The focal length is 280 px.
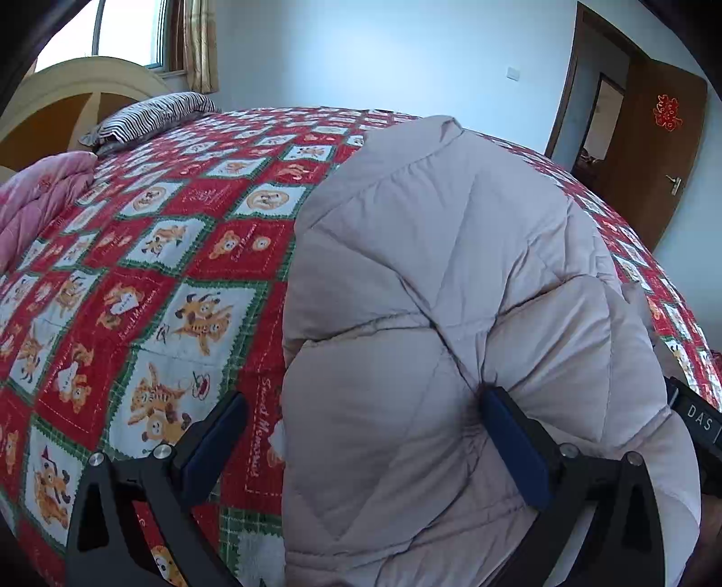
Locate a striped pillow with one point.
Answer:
(149, 117)

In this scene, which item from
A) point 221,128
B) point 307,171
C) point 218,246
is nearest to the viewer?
point 218,246

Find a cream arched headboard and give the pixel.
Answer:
[81, 86]

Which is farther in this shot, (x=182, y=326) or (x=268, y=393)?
(x=182, y=326)

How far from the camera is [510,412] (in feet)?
0.274

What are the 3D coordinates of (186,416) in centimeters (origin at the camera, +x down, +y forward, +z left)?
(5.9, 12.6, 10.1)

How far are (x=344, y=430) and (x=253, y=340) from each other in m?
0.103

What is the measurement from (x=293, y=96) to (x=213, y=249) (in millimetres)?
1927

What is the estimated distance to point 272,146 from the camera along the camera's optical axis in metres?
0.432

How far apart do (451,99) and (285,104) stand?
1.149 meters

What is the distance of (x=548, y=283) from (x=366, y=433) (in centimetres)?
11.2

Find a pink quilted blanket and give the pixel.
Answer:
(41, 198)

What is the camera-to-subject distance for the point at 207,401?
13.6 centimetres

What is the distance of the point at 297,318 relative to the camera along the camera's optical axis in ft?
0.385

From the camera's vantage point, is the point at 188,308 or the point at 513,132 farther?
the point at 513,132

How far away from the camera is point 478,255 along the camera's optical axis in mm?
117

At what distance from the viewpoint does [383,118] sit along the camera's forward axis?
0.765m

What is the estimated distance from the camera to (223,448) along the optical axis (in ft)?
0.264

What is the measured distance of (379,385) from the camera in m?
0.096

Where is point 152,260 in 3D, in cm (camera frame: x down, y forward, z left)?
(-4.8, 20.5, 20.0)
